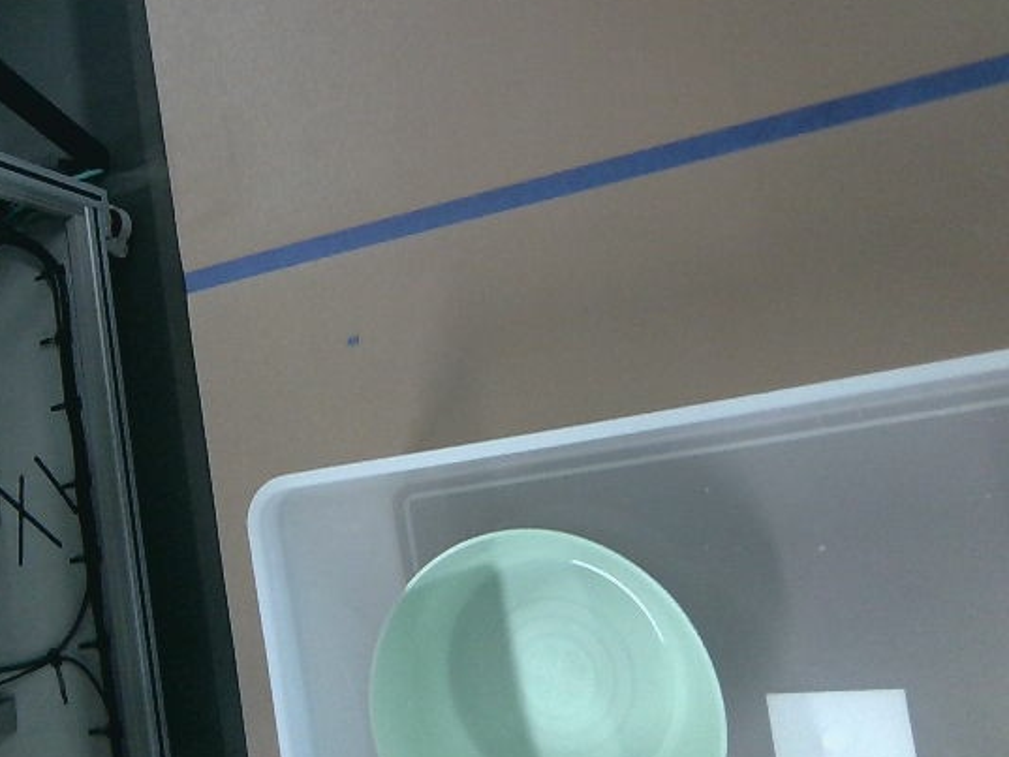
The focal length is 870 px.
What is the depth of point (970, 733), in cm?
30.1
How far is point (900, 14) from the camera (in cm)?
33.6
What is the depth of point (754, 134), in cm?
34.8
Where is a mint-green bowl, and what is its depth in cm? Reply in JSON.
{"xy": [615, 677], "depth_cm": 32.3}
